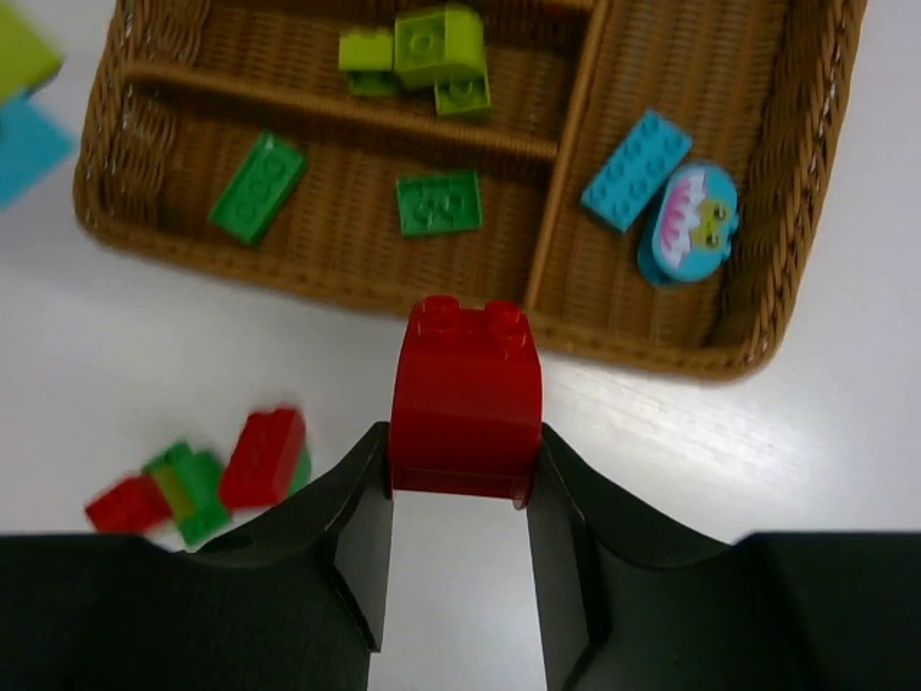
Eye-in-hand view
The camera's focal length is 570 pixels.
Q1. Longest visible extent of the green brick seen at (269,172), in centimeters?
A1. It's about 6.5 cm long.

